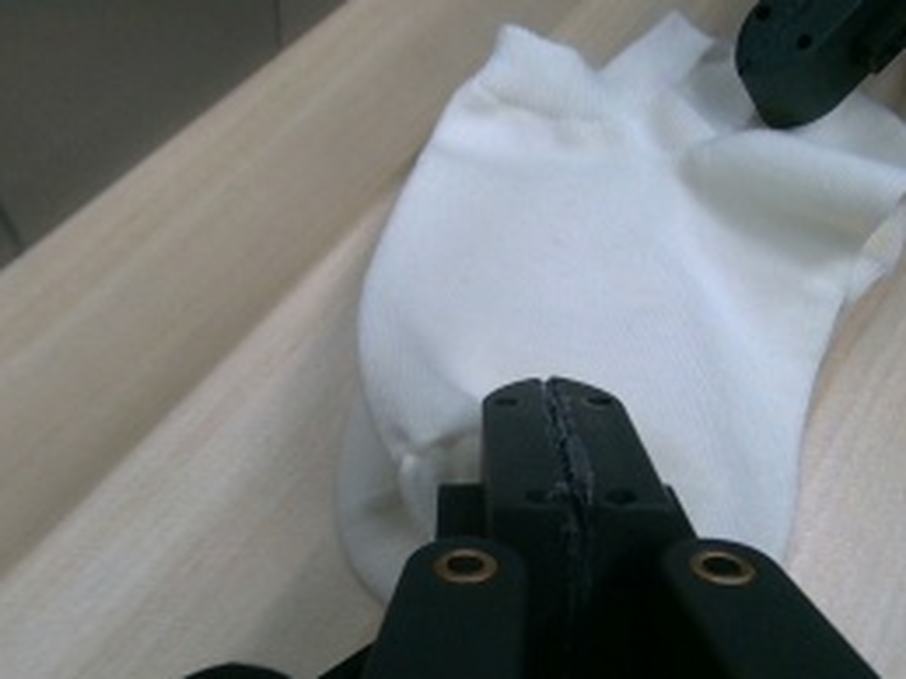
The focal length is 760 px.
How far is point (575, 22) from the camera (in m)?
0.20
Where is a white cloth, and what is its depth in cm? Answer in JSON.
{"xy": [634, 243], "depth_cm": 14.8}
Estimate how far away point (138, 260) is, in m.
0.15
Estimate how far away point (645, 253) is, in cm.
14.7
